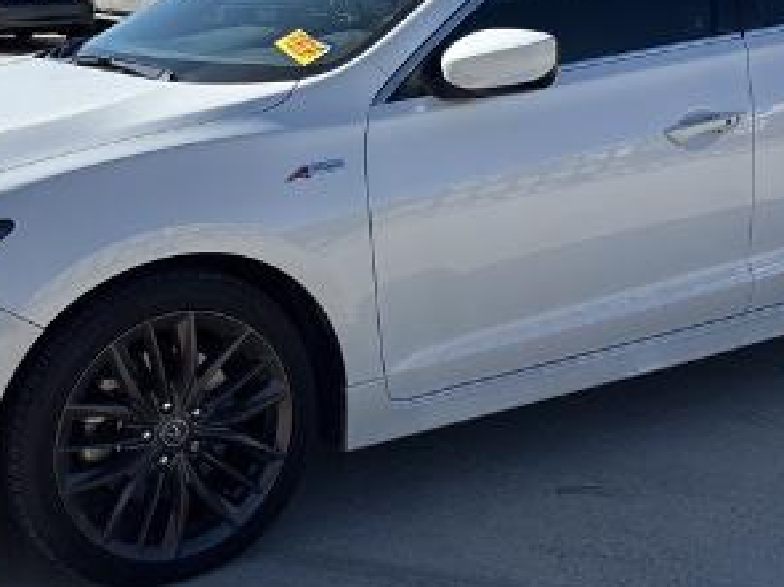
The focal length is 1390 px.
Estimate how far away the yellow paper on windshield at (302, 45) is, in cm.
368.1
